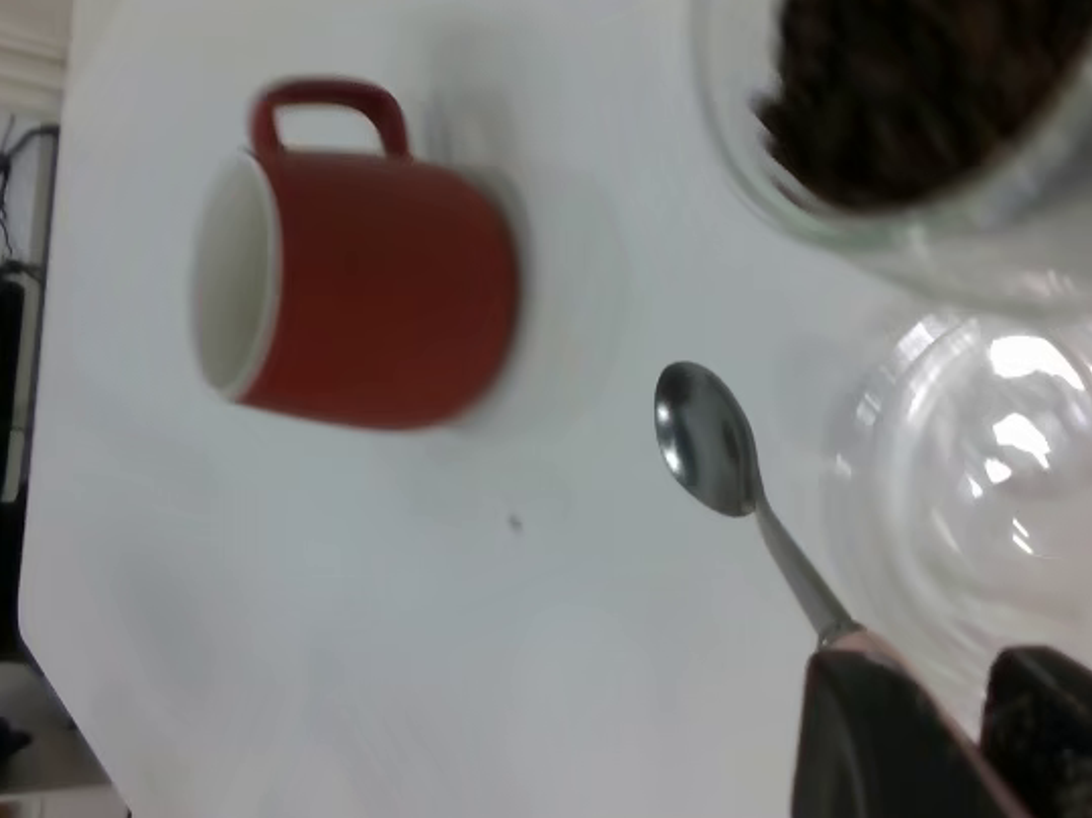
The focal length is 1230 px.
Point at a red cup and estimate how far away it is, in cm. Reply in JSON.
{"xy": [359, 282], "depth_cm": 36.6}
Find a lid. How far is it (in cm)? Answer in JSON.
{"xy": [989, 472], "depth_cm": 25.7}
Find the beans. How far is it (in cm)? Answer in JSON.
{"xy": [928, 49], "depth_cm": 19.1}
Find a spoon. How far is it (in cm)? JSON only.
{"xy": [708, 440], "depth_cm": 20.1}
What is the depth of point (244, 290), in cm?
41.3
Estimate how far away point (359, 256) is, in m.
0.366
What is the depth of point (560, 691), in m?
0.379
